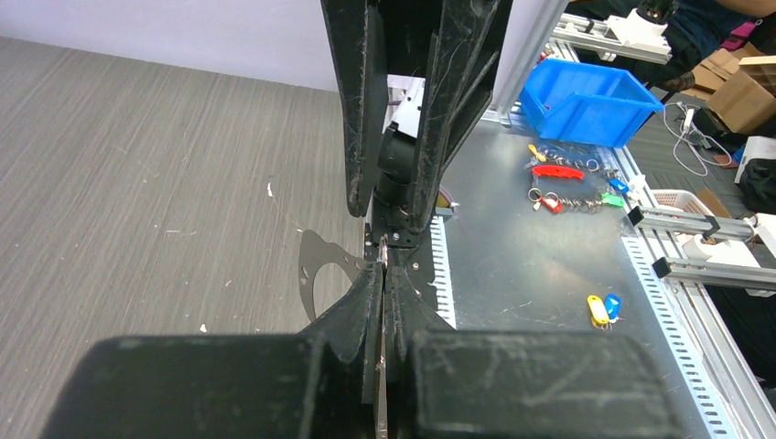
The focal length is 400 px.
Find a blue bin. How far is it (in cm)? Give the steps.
Pixel: (588, 105)
Edge pixels: (520, 95), (652, 112)
Span in the image = √((652 − 520)² + (112 − 95)²) = 133 px
Real span ≈ 26.3 cm
Distance = focal length × real span / span in the image = 400 × 26.3 / 133 = 79.1 cm
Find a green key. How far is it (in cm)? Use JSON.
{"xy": [609, 198], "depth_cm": 76.1}
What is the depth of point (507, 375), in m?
0.032
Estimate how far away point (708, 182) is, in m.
2.387
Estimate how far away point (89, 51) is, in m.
0.742
